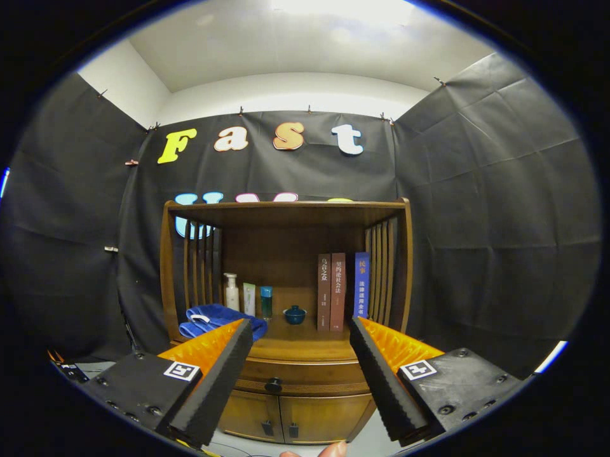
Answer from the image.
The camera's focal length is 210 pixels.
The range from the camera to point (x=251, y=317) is 50.5 cm.
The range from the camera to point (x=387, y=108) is 138.1 cm.
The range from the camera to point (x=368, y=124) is 131.7 cm.
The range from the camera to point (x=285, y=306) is 70.7 cm.
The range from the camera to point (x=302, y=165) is 119.7 cm.
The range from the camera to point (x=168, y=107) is 135.0 cm.
